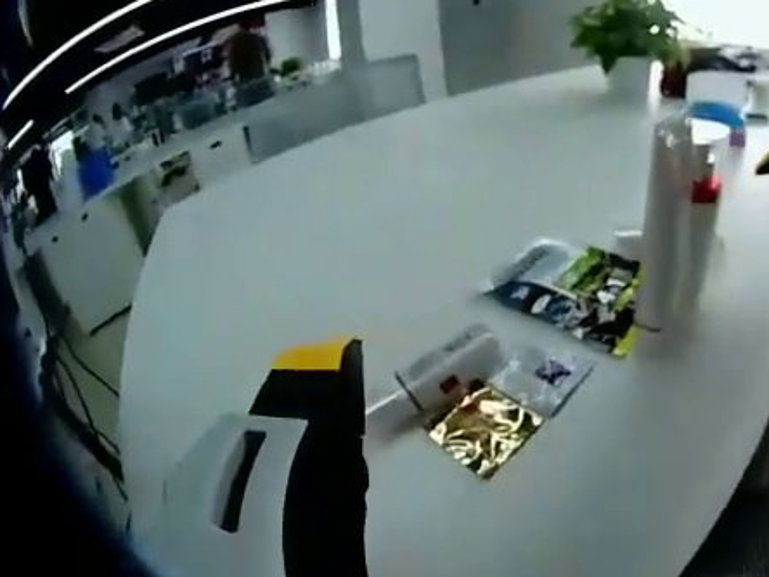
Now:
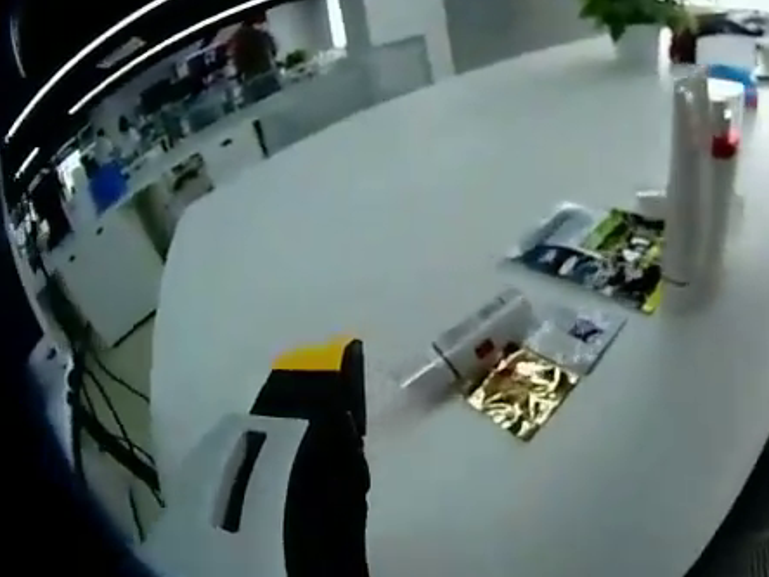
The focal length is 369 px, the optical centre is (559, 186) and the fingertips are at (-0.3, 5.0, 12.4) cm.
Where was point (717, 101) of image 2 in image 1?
[701, 144]
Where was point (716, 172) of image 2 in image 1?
[695, 217]
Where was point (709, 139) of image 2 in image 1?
[689, 184]
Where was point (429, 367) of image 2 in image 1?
[390, 399]
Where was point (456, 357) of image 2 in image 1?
[419, 390]
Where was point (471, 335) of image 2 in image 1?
[436, 369]
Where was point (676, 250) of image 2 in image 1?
[650, 295]
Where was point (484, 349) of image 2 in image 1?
[448, 384]
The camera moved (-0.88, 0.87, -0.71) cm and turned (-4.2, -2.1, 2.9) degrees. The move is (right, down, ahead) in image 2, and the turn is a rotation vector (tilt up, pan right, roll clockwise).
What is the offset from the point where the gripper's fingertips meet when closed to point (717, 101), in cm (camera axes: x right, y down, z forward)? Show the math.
Match in image 1: (701, 144)
Lens distortion: too large to triangulate
Depth ≈ 23.5 cm
Right of the camera ≈ 11.0 cm
Down from the camera ≈ -5.9 cm
Offset = (right, down, depth) - fingertips = (11.0, -5.9, 23.5) - (-0.3, 5.0, 12.4) = (11.3, -10.9, 11.1) cm
Between the fingers? no
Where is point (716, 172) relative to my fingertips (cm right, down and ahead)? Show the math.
Match in image 1: (695, 217)
Lens distortion: too large to triangulate
Depth ≈ 25.3 cm
Right of the camera ≈ 11.4 cm
Down from the camera ≈ -1.1 cm
Offset = (right, down, depth) - fingertips = (11.4, -1.1, 25.3) - (-0.3, 5.0, 12.4) = (11.7, -6.1, 12.9) cm
Between the fingers? no
